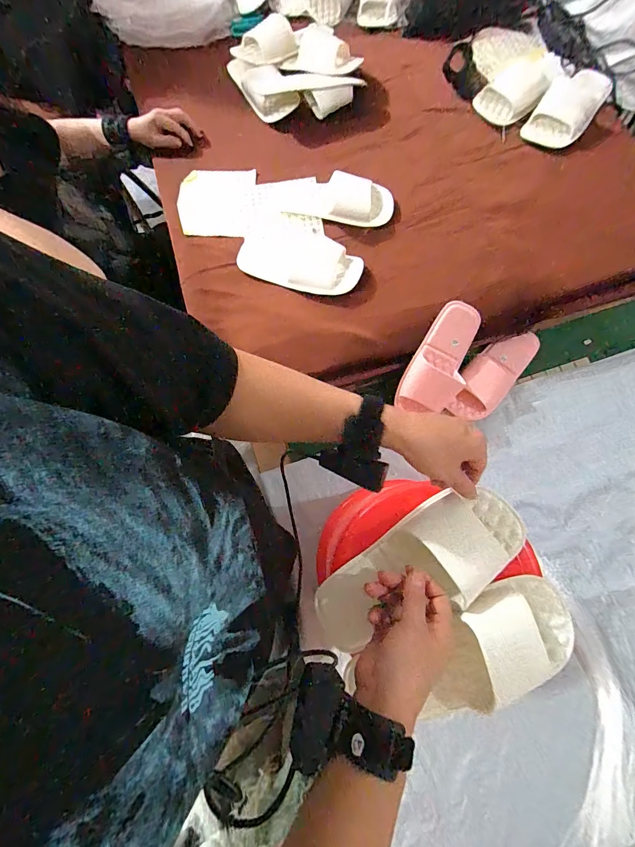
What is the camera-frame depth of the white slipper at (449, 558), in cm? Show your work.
Opposite edges: (329, 647), (509, 505)
True span parallel to the image plane ≈ 25.4 cm
Span in pixels = sqrt((509 - 329)^2 + (647 - 505)^2) = 229 px
Focal length ≈ 370 px
Depth = focal length * true span / span in pixels = 370 * 25.4 / 229 = 41.0 cm
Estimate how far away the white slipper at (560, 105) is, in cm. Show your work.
Opposite edges: (592, 70), (541, 147)
True span parallel to the image plane ≈ 19.7 cm
Span in pixels = sqrt((592 - 541)^2 + (147 - 70)^2) = 92 px
Depth = focal length * true span / span in pixels = 370 * 19.7 / 92 = 79.2 cm
